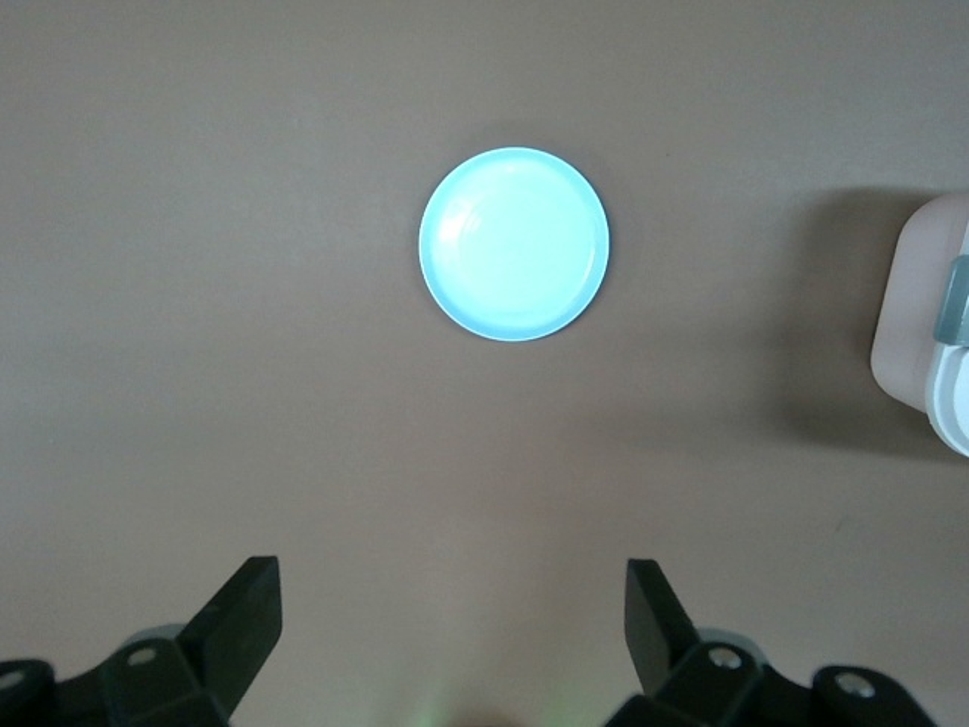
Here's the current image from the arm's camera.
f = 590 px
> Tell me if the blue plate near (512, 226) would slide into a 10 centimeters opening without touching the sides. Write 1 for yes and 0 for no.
0
